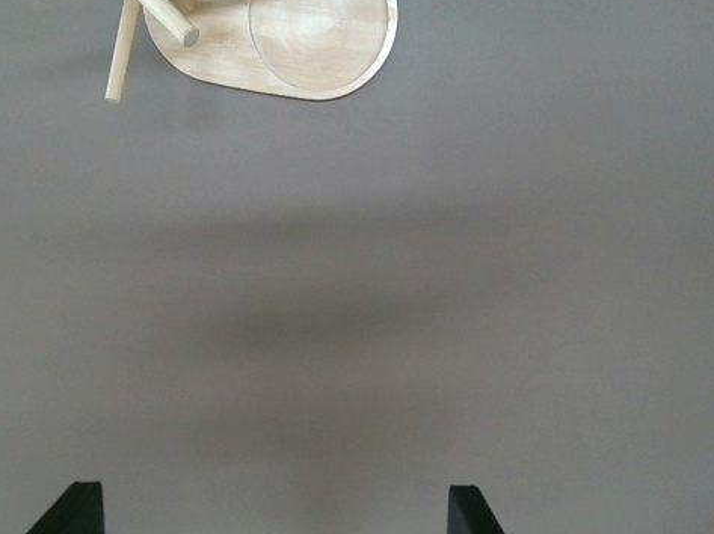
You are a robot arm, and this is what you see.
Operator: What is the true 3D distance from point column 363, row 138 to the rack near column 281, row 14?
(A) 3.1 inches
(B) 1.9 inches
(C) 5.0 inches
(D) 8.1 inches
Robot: (C) 5.0 inches
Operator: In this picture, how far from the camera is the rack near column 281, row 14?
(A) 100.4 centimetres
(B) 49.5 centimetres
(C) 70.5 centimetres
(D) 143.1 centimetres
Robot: (B) 49.5 centimetres
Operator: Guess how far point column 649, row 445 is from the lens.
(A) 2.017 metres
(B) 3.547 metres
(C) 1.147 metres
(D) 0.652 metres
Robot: (D) 0.652 metres
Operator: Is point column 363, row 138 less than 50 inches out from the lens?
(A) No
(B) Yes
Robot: (B) Yes
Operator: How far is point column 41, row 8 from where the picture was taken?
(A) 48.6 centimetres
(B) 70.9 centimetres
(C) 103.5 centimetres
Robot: (A) 48.6 centimetres
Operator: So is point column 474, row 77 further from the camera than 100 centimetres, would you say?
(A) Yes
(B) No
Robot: (B) No
